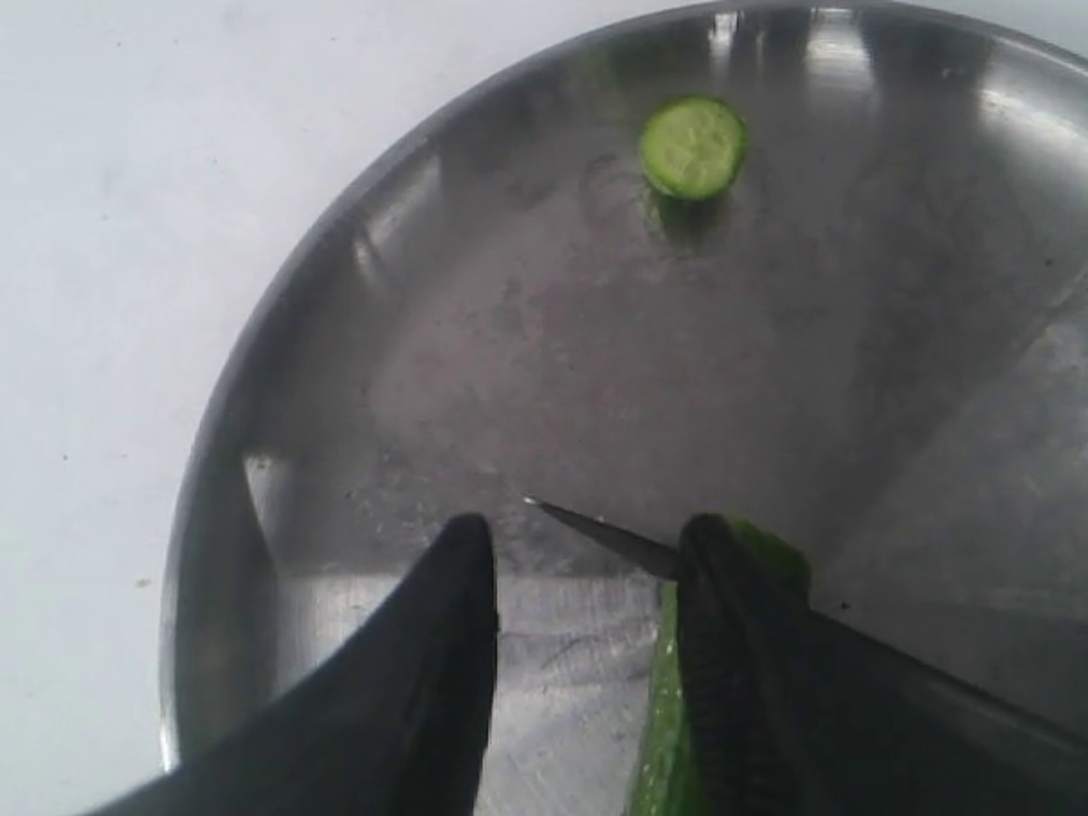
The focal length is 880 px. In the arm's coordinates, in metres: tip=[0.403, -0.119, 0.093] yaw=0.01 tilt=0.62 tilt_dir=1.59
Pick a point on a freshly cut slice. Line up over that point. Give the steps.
Freshly cut slice: at (694, 139)
Going straight down, the gripper lands at: (583, 580)
Error right in the image ≈ 0.024 m
Error up in the image ≈ 0.092 m
Image right, in the arm's axes = (cos(yaw), sin(yaw)) = (cos(0.01), sin(0.01)) = (1.000, 0.010)
Image up, in the arm's axes = (-sin(yaw), cos(yaw)) = (-0.010, 1.000)
Move = error right * image right + error up * image up = 0.024 * (1.000, 0.010) + 0.092 * (-0.010, 1.000) = (0.023, 0.092) m
Target = tip + move = (0.403, -0.119) + (0.023, 0.092) = (0.426, -0.027) m
Distance to move = sqrt(0.023^2 + 0.092^2) = 0.095 m
Lined up to begin with (within 0.02 m)? 0.095 >= 0.02, so no
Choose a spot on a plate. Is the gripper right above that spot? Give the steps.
Plate: at (883, 355)
Going straight down, the gripper lands at: (583, 580)
Error right in the image ≈ 0.065 m
Error up in the image ≈ 0.047 m
Image right, in the arm's axes = (cos(yaw), sin(yaw)) = (cos(0.01), sin(0.01)) = (1.000, 0.010)
Image up, in the arm's axes = (-sin(yaw), cos(yaw)) = (-0.010, 1.000)
Move = error right * image right + error up * image up = 0.065 * (1.000, 0.010) + 0.047 * (-0.010, 1.000) = (0.065, 0.048) m
Target = tip + move = (0.403, -0.119) + (0.065, 0.048) = (0.468, -0.071) m
Distance to move = sqrt(0.065^2 + 0.048^2) = 0.081 m
Lined up (within 0.02 m)? 0.081 >= 0.02, so no
